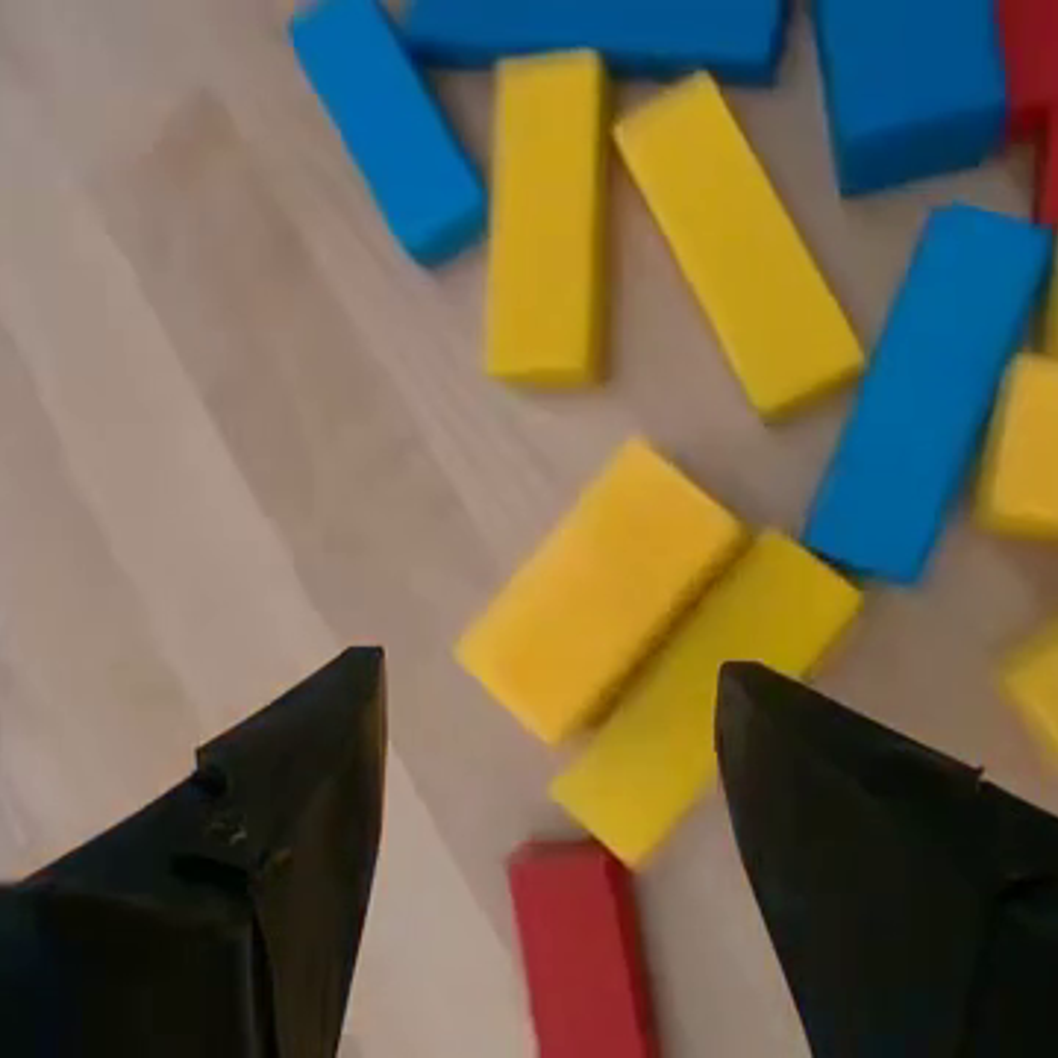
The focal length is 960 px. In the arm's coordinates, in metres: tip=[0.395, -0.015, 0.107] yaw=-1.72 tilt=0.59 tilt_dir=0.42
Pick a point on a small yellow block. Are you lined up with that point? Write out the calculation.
Small yellow block: pixel (771, 615)
Going straight down, the gripper lands at: (697, 690)
Offset right in the image ≈ 0.016 m
Offset up in the image ≈ 0.015 m
Image right, in the arm's axes = (cos(yaw), sin(yaw)) = (cos(-1.72), sin(-1.72)) = (-0.149, -0.989)
Image up, in the arm's axes = (-sin(yaw), cos(yaw)) = (0.989, -0.149)
Move = offset right × image right + offset up × image up = 0.016 × (-0.149, -0.989) + 0.015 × (0.989, -0.149) = (0.012, -0.018) m
Target = tip + move = (0.395, -0.015) + (0.012, -0.018) = (0.407, -0.033) m
Length of the move = √(0.012² + (-0.018)²) = 0.022 m
Lined up (within 0.02 m)? 0.022 ≥ 0.02, so no
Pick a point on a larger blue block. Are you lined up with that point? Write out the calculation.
Larger blue block: pixel (368, 83)
Going straight down, the gripper lands at: (697, 690)
Offset right in the image ≈ -0.075 m
Offset up in the image ≈ 0.151 m
Image right, in the arm's axes = (cos(yaw), sin(yaw)) = (cos(-1.72), sin(-1.72)) = (-0.149, -0.989)
Image up, in the arm's axes = (-sin(yaw), cos(yaw)) = (0.989, -0.149)
Move = offset right × image right + offset up × image up = -0.075 × (-0.149, -0.989) + 0.151 × (0.989, -0.149) = (0.161, 0.052) m
Target = tip + move = (0.395, -0.015) + (0.161, 0.052) = (0.556, 0.037) m
Length of the move = √(0.161² + 0.052²) = 0.169 m
Lined up (within 0.02 m)? 0.169 ≥ 0.02, so no
